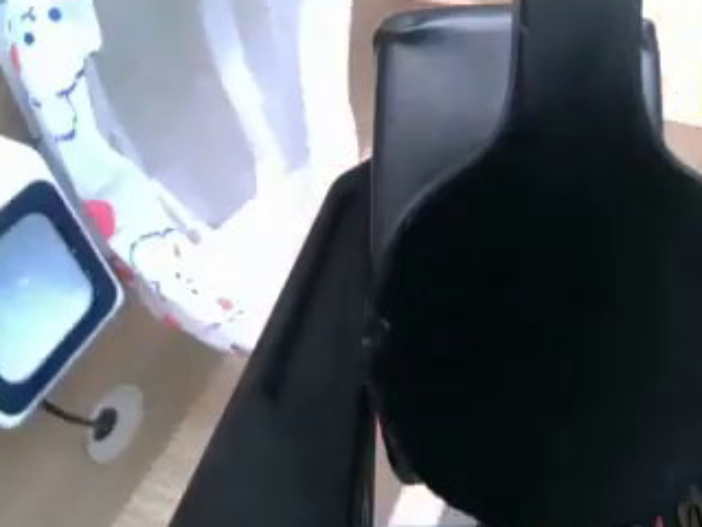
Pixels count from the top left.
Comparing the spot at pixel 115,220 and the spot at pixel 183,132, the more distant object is the spot at pixel 183,132.
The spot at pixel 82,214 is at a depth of 366 millimeters.
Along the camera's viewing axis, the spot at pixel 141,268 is 387 millimeters out.
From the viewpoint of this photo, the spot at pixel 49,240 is 359 millimeters away.
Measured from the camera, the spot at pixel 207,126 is 524 millimeters away.
